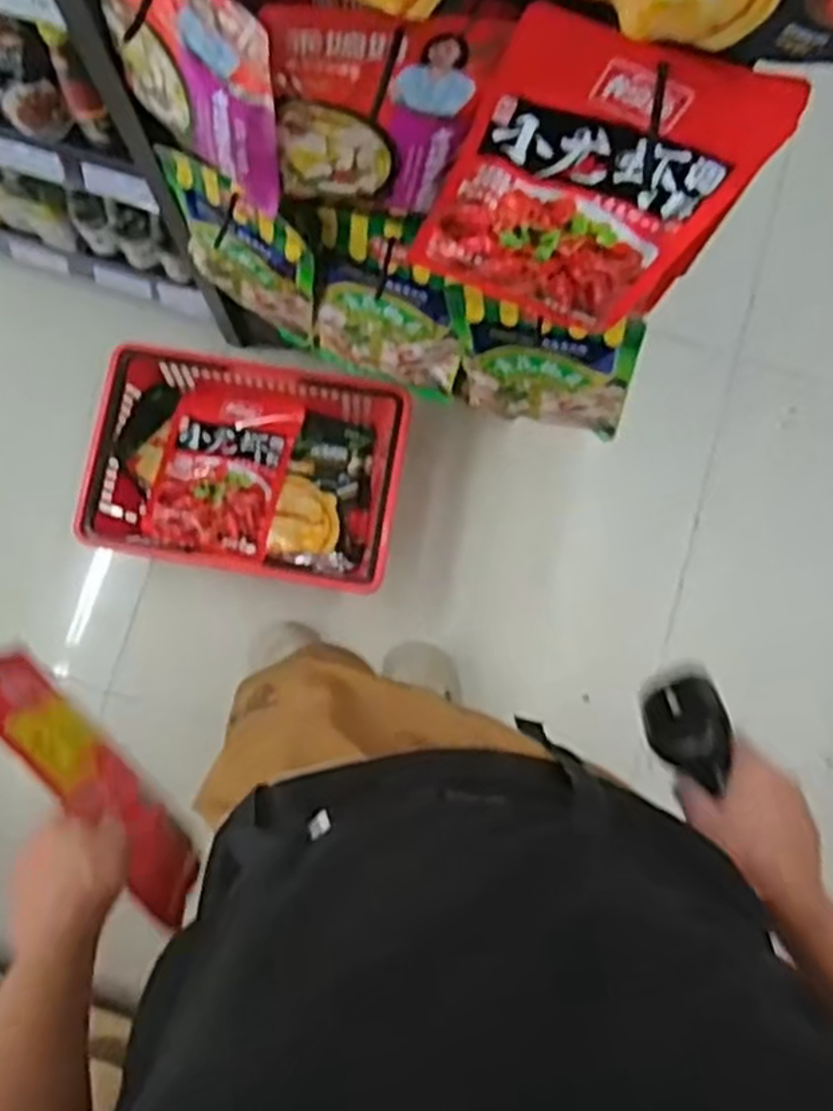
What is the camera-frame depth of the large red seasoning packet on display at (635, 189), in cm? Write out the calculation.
Edge pixels: (670, 48), (547, 320)
Actual size parallel to the image plane: about 21.0 cm
Apparent size = sqrt((670 - 547)^2 + (320 - 48)^2) = 299 px
Focal length: about 910 px
Distance = focal length * actual size / apparent size = 910 * 21.0 / 299 = 63.9 cm
